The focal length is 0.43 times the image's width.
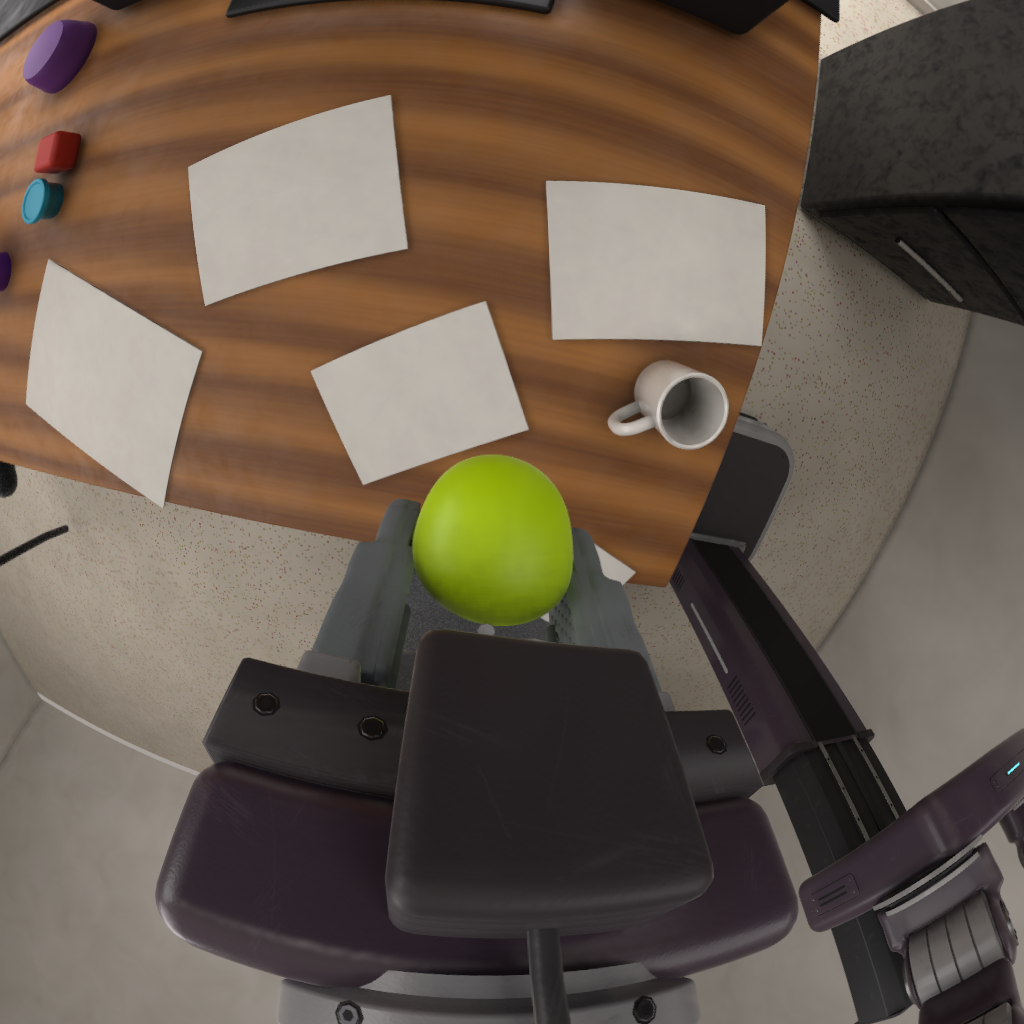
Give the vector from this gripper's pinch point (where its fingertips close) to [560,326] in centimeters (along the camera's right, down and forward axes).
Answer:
(5.3, -18.0, 21.8)

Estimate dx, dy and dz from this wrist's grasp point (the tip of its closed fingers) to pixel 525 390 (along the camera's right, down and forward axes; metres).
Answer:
(0.022, -0.127, 0.249)

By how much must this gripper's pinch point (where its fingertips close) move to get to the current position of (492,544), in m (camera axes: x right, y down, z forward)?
(0.004, -0.005, -0.049)

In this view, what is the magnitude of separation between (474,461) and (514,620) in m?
0.044

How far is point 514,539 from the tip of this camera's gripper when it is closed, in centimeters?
4.9

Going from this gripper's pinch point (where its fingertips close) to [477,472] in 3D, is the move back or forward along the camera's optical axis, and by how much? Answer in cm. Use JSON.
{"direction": "back", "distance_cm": 4.2}

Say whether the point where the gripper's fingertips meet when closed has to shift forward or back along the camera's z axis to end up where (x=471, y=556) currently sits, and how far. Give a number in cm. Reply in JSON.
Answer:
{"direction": "back", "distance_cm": 4.9}

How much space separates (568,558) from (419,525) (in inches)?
1.64

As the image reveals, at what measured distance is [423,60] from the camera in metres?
0.244

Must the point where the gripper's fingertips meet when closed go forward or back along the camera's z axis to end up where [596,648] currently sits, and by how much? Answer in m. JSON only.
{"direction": "back", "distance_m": 0.101}

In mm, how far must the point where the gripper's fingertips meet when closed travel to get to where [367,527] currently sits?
347

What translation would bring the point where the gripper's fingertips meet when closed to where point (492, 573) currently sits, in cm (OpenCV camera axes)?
(0.4, 0.3, -4.9)

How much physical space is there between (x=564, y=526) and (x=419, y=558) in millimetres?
40

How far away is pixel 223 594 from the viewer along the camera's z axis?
1.446 m

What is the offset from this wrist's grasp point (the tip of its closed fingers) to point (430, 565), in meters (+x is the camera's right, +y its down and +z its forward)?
(-0.012, 0.001, -0.045)

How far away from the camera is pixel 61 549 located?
1.324 metres

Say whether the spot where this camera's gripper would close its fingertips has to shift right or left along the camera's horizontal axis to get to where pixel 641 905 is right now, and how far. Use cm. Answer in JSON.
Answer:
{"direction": "right", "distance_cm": 2.1}

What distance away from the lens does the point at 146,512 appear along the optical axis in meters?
1.263

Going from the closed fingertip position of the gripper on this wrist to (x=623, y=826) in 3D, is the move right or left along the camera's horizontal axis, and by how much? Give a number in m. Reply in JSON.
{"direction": "right", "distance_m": 0.020}

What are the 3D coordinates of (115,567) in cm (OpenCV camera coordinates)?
(-172.9, 24.2, 137.7)
